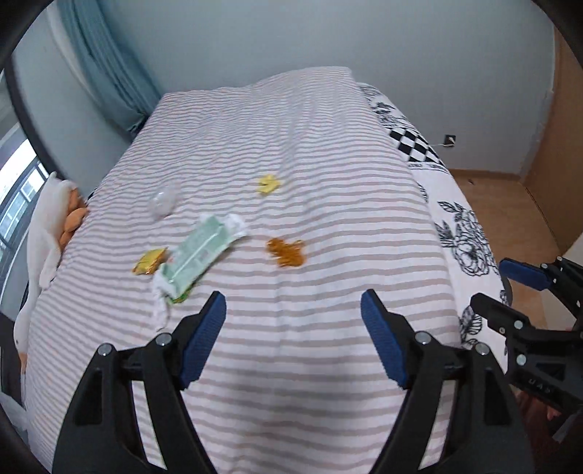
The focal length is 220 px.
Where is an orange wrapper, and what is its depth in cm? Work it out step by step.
Pixel: (286, 251)
Opposite edges: (285, 267), (286, 242)
Span in the image = sqrt((286 - 285)**2 + (267 - 242)**2) = 25 px
Actual span ~ 4.1 cm
Distance = focal length * actual span / span in the image = 220 * 4.1 / 25 = 36.1 cm
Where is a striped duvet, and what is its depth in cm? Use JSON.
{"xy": [292, 153], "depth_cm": 50.6}
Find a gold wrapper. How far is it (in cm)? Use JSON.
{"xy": [149, 262], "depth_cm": 34.9}
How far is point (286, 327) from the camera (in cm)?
27.3
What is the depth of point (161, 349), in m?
0.07
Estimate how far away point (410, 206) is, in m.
0.32
